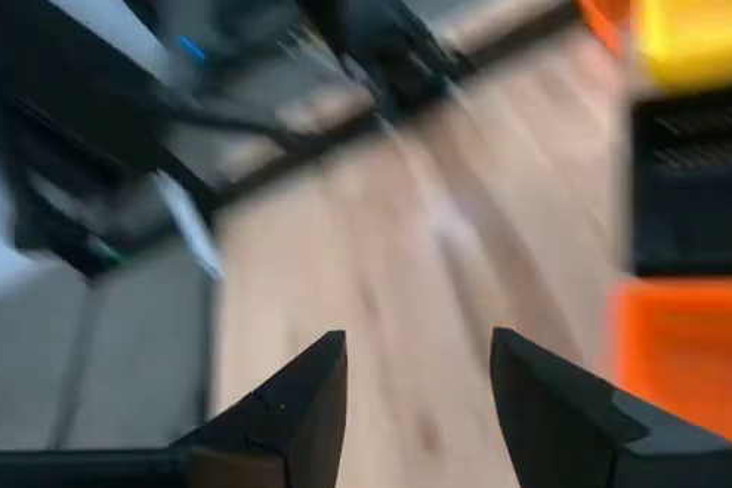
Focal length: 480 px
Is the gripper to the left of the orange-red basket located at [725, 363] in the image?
Yep.
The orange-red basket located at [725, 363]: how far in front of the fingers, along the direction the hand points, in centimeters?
Approx. 11.1 cm.
